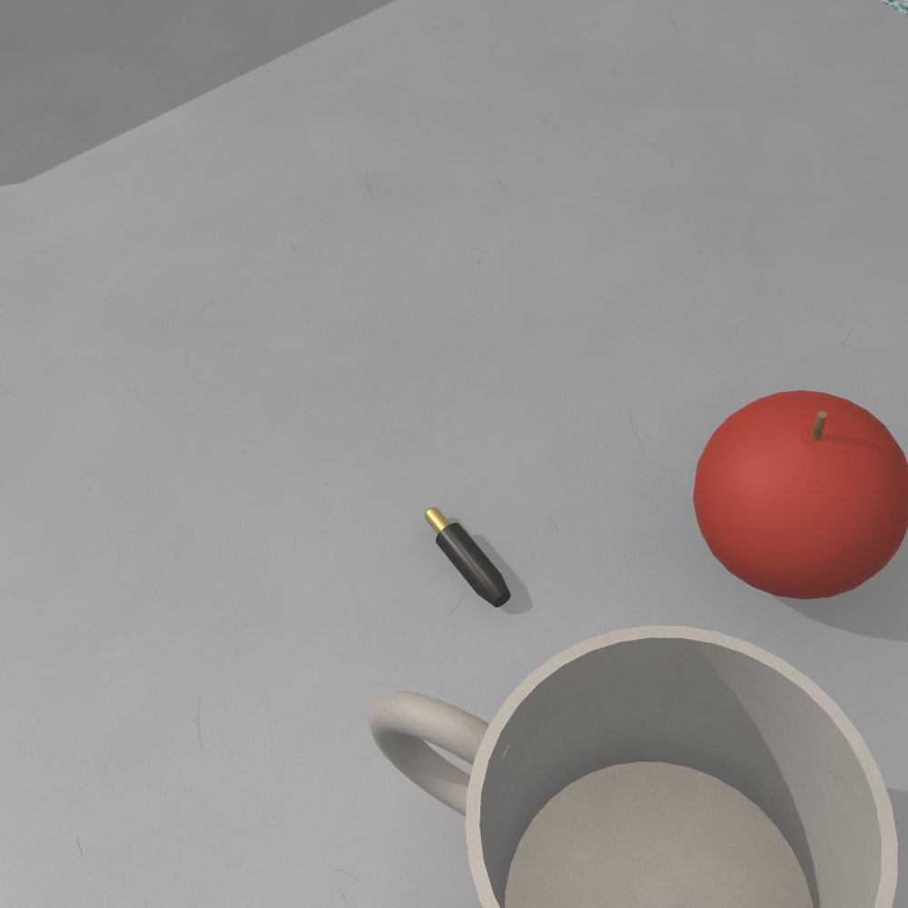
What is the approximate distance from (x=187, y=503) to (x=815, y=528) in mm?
210

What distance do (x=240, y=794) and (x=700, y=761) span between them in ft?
0.434

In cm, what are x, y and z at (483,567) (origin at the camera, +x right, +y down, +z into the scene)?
(0.9, 3.6, 34.2)

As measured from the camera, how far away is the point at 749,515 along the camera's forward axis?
302mm

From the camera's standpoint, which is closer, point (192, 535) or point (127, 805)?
point (127, 805)

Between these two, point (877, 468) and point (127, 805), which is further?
point (127, 805)

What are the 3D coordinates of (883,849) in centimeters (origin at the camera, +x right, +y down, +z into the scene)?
(8.4, 7.7, 21.3)

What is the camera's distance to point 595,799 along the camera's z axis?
302 mm

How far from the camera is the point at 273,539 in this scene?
14.52 inches

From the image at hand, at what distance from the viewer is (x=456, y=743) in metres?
0.246

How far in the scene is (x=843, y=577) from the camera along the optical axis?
0.303 meters

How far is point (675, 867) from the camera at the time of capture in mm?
290

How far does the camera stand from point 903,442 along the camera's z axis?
1.199ft

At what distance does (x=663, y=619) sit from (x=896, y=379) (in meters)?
0.127

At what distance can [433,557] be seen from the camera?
358mm

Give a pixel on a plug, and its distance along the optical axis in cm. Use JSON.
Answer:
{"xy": [468, 559], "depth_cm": 34.5}

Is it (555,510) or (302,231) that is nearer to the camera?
(555,510)

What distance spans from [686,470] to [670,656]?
12.6 centimetres
